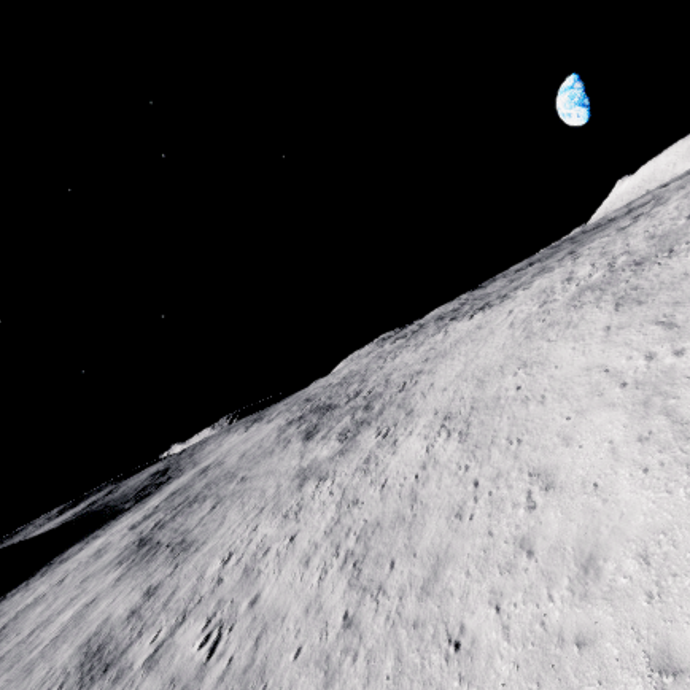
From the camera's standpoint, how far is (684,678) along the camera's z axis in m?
5.55

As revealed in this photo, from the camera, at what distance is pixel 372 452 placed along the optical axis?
924 inches

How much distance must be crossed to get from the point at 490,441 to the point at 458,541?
4.12 metres

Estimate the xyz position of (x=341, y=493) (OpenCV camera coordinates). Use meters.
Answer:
(-0.05, 6.18, 21.27)

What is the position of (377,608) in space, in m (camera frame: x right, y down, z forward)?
(0.83, 6.23, 12.07)

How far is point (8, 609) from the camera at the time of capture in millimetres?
46948

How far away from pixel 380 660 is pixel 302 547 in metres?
8.82

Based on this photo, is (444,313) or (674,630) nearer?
(674,630)

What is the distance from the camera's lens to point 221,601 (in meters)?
19.7

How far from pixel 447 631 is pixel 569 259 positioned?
33518 mm

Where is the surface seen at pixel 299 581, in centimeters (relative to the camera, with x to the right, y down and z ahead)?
(-135, 755, 1656)

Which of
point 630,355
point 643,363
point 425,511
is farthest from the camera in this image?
point 425,511

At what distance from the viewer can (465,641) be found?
8.94m

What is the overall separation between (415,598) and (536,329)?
14406 millimetres

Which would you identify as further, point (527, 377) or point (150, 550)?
point (150, 550)

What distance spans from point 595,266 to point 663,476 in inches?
765

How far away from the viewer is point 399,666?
32.1ft

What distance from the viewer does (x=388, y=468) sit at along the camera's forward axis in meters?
19.9

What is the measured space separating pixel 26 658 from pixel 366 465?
22470 mm

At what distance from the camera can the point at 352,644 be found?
11.6 metres

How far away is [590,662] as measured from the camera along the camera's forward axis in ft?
22.0

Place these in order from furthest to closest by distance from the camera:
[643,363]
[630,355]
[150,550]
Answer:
[150,550]
[630,355]
[643,363]
